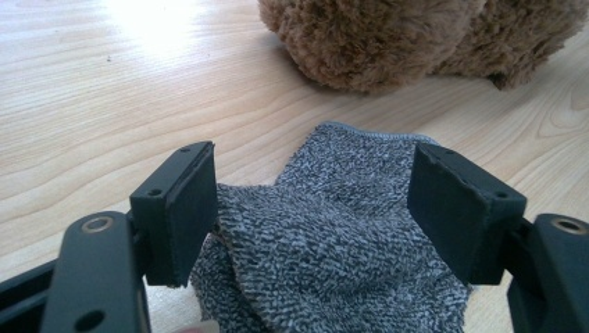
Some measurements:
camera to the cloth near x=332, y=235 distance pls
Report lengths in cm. Estimated at 11.2 cm.
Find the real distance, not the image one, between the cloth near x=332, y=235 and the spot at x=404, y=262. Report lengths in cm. Somewhere around 3.0 cm.
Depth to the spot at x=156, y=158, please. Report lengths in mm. 170 mm from the camera.
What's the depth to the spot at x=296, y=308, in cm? 9.7 cm.
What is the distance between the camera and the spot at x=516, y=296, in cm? It's 6.8 cm away.
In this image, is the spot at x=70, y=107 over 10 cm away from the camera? Yes
